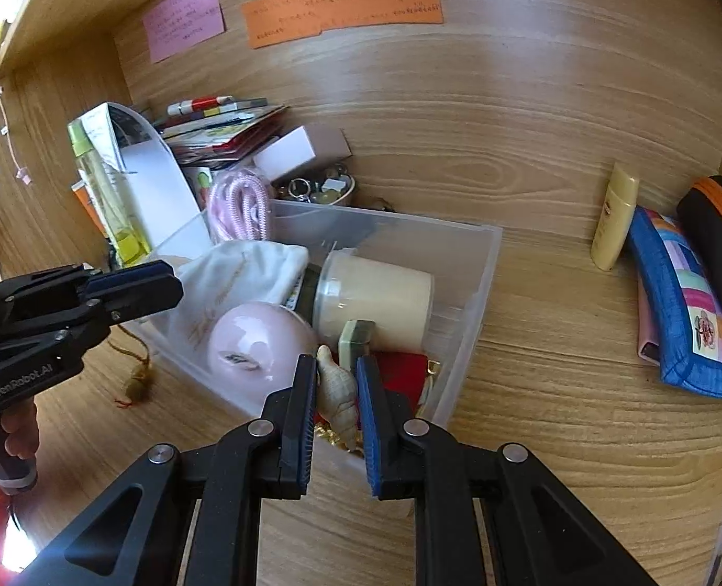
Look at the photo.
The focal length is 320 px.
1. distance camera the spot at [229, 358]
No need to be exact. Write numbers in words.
One hundred fifty-four millimetres
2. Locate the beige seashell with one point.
[339, 394]
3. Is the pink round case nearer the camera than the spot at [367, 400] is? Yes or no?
No
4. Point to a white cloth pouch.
[239, 274]
